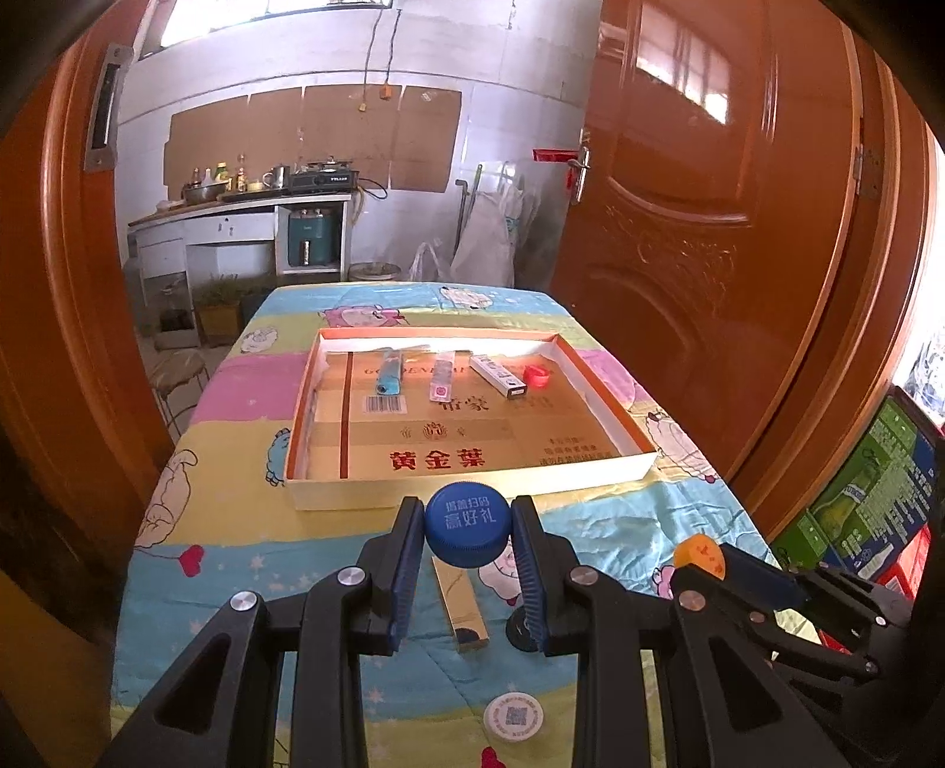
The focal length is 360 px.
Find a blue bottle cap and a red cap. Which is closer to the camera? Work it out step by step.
Blue bottle cap: pixel (467, 518), depth ≈ 11.2 cm
Red cap: pixel (536, 377), depth ≈ 39.7 cm
Comparison: 11.2 < 39.7
Closer: blue bottle cap
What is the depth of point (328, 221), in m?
1.452
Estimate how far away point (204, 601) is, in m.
0.157
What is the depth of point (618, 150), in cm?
71.2
